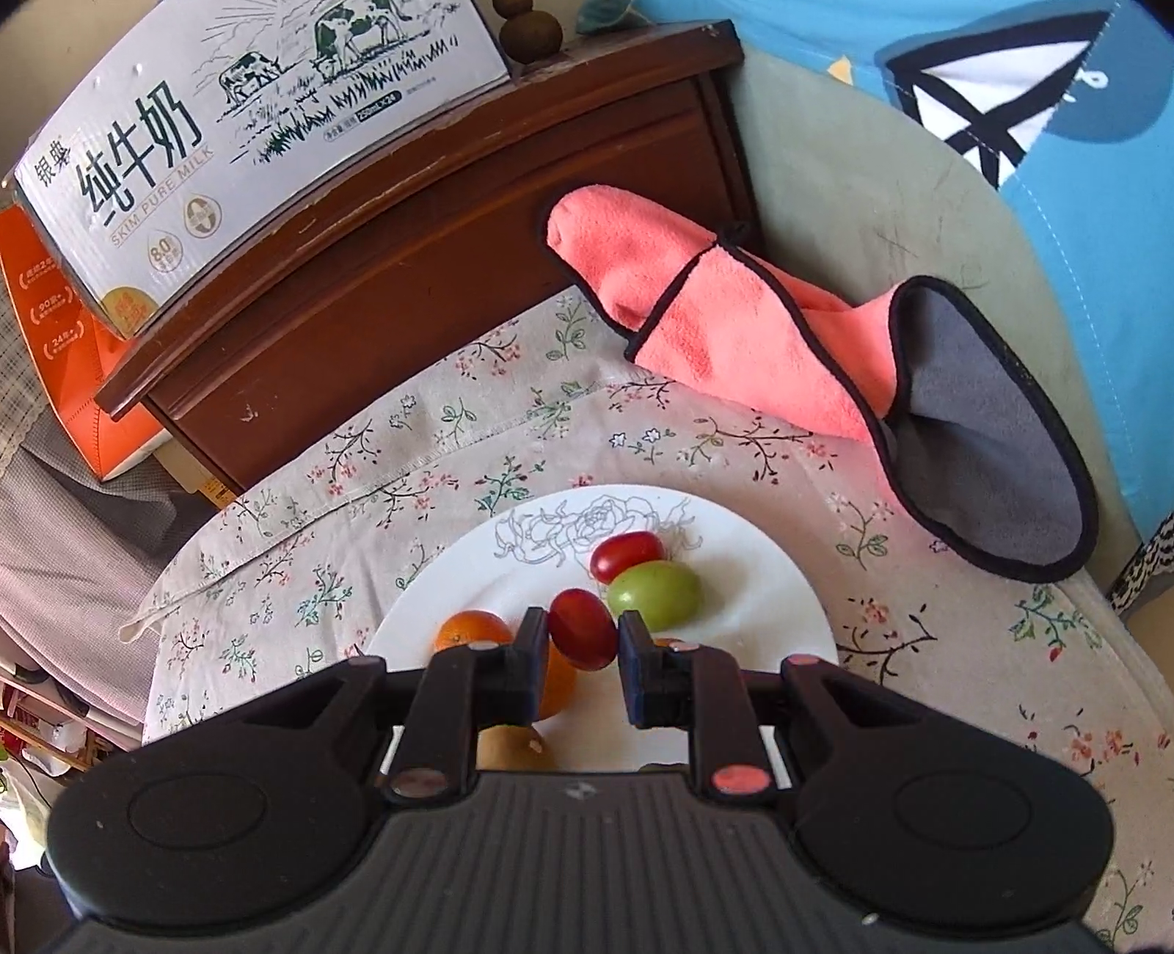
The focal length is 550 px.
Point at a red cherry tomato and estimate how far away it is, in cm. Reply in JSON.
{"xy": [580, 624], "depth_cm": 13.3}
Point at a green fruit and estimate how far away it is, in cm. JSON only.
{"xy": [662, 591], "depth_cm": 20.2}
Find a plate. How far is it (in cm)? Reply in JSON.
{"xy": [764, 614], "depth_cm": 19.9}
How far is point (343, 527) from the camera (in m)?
0.352
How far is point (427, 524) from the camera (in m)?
0.318
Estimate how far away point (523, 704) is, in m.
0.094
